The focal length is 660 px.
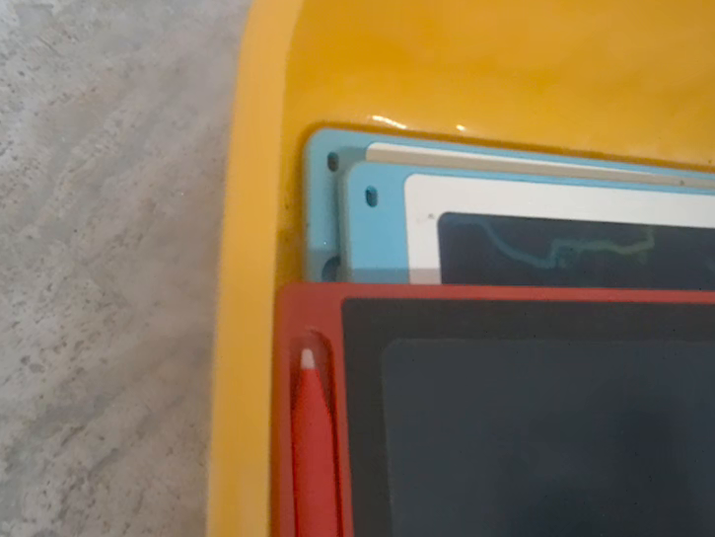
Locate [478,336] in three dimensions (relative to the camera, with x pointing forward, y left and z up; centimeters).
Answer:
(17.3, -2.8, -1.5)

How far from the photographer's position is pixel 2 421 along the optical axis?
0.140 m

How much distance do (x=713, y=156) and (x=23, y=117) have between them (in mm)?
212

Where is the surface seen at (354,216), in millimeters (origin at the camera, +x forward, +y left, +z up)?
(175, 2, 13)

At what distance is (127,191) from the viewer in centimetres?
15.9

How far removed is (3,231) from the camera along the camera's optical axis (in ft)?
0.480

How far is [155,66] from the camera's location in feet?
0.550

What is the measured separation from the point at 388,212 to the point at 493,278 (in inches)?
1.22

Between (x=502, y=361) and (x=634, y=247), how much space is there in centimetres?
5.1

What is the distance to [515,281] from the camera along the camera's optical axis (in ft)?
0.594

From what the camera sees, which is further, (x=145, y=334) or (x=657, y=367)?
(x=657, y=367)

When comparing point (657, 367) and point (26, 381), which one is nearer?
point (26, 381)

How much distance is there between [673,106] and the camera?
0.228 metres

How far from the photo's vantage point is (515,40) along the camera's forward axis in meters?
0.204

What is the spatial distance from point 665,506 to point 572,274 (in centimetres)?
5.3

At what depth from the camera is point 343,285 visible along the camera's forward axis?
168 millimetres

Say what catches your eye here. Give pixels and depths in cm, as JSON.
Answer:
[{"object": "red stylus", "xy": [314, 474], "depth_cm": 15.4}]
